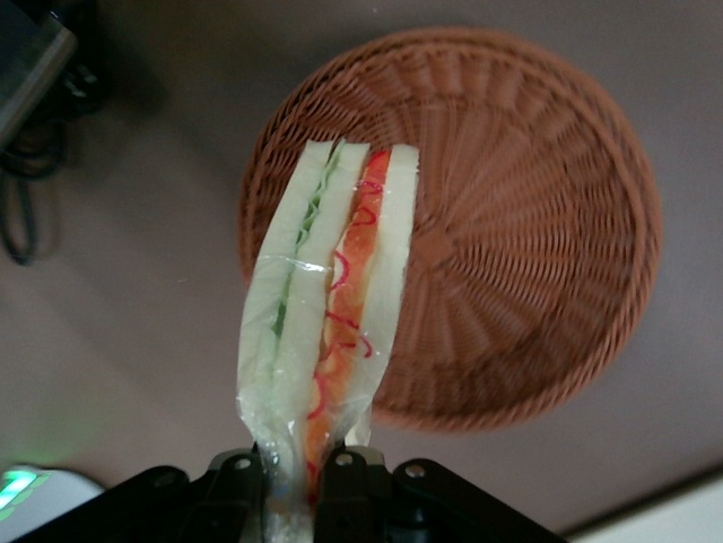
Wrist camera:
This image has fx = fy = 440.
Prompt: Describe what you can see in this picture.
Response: A gripper holds a sandwich in clear wrapping above a round brown woven basket on a grey surface, with a dark object and a cable at the upper left and a white object with a green light at the lower left.

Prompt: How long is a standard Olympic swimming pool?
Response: A standard Olympic swimming pool is 50 metres long.

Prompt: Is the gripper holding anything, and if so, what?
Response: Yes, it is holding a sandwich wrapped in clear plastic.

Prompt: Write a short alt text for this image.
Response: A robot gripper with a wrapped sandwich over a round woven basket.

Prompt: camera to the sandwich at x=322, y=299 distance pls
Answer in inches. Just the number.
Response: 5.9

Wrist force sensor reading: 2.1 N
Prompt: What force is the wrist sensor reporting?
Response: The wrist sensor is reporting 2.1 N.

